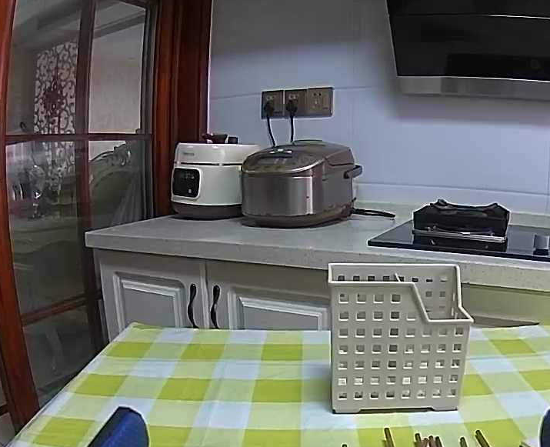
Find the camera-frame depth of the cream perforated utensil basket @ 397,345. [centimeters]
45.4 cm.

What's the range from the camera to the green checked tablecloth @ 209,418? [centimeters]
47.3 cm.

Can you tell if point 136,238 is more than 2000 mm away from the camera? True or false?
False.

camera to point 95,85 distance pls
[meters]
1.430 m.

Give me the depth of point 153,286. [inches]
45.9 in.

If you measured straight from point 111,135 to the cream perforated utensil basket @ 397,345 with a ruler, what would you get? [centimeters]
133.9 cm.

